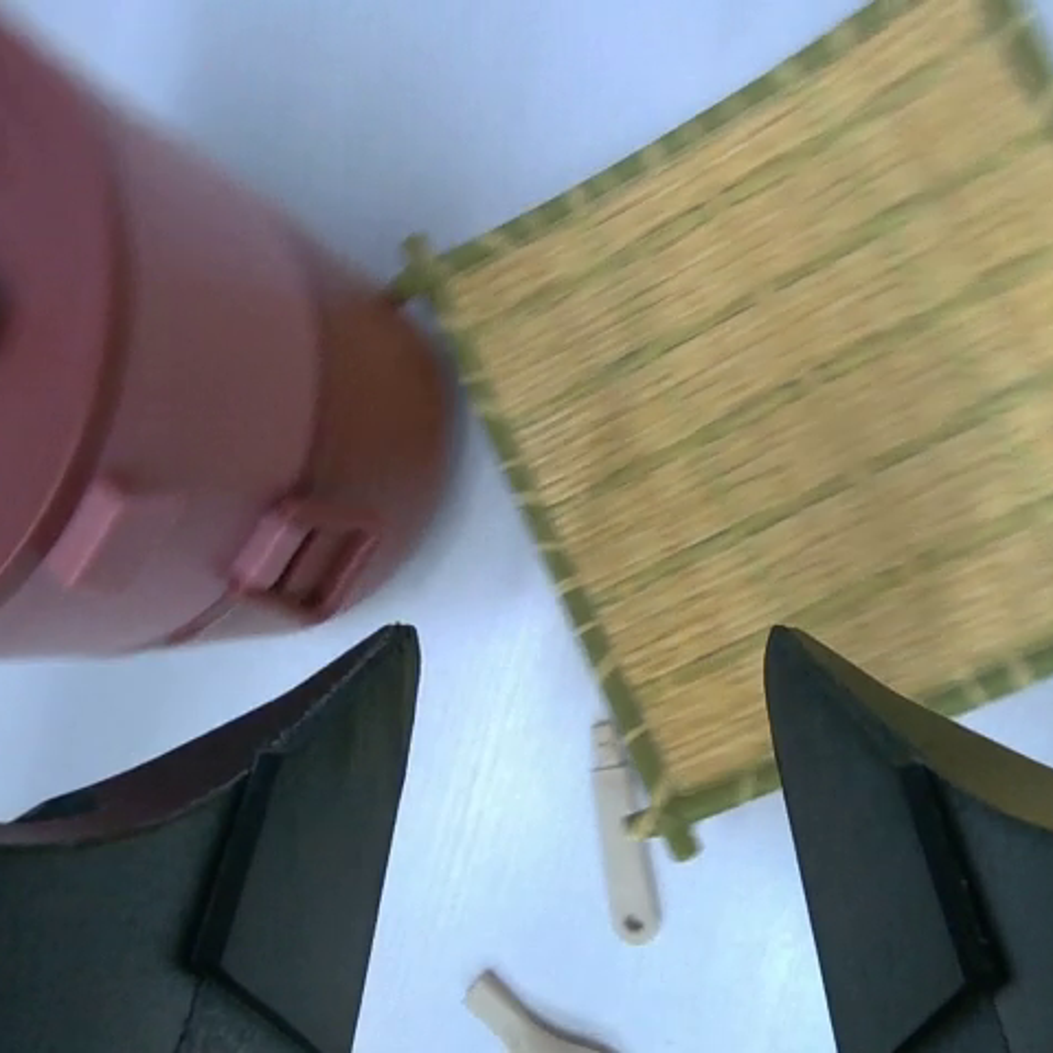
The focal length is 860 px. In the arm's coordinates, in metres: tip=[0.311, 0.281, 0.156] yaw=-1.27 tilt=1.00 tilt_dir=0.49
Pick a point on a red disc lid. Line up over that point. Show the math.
Red disc lid: at (3, 251)
Where the gripper would land: (711, 637)
Gap right in the image ≈ -0.115 m
Gap up in the image ≈ 0.079 m
Image right, in the arm's axes = (cos(yaw), sin(yaw)) = (cos(-1.27), sin(-1.27)) = (0.296, -0.955)
Image up, in the arm's axes = (-sin(yaw), cos(yaw)) = (0.955, 0.296)
Move = gap right · image right + gap up · image up = -0.115 · (0.296, -0.955) + 0.079 · (0.955, 0.296) = (0.041, 0.133) m
Target = tip + move = (0.311, 0.281) + (0.041, 0.133) = (0.352, 0.414) m
Length of the move = √(0.041² + 0.133²) = 0.139 m
Lined up to begin with (within 0.02 m)? 0.139 ≥ 0.02, so no
